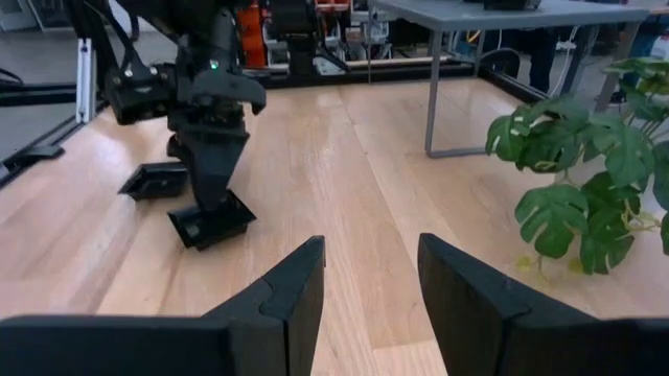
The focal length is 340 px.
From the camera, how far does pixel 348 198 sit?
0.35 meters

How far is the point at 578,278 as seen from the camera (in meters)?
0.25

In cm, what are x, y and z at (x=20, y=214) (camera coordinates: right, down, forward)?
(-31.4, 2.5, 33.7)

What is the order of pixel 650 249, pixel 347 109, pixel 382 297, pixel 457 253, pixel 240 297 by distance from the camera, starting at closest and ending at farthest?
pixel 240 297 < pixel 457 253 < pixel 382 297 < pixel 650 249 < pixel 347 109

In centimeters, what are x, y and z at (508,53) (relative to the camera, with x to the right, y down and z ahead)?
(35.1, -27.2, 67.2)

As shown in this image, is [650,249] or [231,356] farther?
[650,249]

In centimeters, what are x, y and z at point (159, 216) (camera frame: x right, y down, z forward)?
(-17.1, 2.7, 33.1)

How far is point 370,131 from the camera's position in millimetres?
488

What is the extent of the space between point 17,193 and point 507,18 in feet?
1.81

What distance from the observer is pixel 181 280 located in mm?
263

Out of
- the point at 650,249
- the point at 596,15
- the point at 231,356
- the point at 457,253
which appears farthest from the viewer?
the point at 596,15

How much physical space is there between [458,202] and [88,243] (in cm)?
34.8

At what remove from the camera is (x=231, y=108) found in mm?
285

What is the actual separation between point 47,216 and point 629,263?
1.720 feet

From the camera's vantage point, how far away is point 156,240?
0.990ft

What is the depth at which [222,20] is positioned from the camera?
0.29m

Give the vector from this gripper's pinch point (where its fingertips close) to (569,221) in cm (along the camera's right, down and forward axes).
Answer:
(14.8, 0.3, 11.7)

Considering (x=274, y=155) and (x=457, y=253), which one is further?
(x=274, y=155)

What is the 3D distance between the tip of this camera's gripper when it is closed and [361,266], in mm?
167

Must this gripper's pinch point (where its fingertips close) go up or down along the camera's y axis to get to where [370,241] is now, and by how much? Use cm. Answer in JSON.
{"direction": "down", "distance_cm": 2.7}

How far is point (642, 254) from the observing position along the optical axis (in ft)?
0.89

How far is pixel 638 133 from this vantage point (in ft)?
0.75

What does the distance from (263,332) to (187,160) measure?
11.67 inches

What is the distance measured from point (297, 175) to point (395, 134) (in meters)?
0.17

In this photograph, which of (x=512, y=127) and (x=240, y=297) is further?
(x=512, y=127)

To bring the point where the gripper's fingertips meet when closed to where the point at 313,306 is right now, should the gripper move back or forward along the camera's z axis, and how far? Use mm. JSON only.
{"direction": "back", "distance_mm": 27}

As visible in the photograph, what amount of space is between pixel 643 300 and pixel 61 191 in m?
0.54
